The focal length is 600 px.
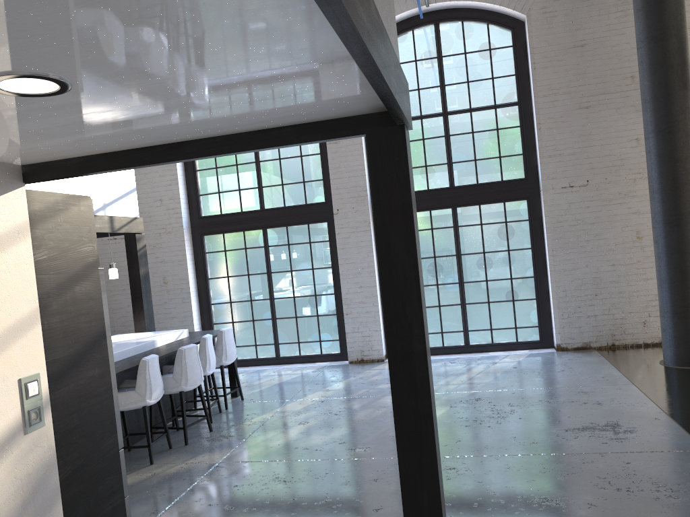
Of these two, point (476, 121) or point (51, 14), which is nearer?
point (51, 14)

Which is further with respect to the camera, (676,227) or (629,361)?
(629,361)

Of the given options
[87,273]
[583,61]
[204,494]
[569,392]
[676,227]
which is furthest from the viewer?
[583,61]

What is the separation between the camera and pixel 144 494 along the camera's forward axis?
4624 mm

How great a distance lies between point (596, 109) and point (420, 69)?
2.56m

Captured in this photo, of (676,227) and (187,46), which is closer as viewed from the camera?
(187,46)

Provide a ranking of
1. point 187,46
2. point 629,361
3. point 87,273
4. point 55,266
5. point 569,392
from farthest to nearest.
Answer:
point 629,361
point 569,392
point 87,273
point 55,266
point 187,46

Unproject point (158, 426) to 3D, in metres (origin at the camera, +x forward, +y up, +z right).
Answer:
(6.46, -1.72, -2.01)

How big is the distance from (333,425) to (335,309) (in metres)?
3.59

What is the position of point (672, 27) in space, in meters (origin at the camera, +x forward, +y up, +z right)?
(6.67, 2.68, 3.66)

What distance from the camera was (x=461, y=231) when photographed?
8969mm

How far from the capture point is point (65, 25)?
1.33 metres

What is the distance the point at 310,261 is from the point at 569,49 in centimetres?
481

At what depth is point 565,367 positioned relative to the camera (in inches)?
293

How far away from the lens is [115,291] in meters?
9.87

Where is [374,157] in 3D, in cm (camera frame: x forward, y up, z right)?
(237, 44, 12)

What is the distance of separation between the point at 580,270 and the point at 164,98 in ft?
24.6

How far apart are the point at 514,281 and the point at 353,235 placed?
8.14 feet

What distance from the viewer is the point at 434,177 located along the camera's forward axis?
9.02 m

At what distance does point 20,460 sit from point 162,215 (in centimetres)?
730

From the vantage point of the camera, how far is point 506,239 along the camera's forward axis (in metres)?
8.84

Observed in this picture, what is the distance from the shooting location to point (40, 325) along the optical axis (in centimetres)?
288

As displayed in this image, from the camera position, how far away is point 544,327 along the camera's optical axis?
874 centimetres
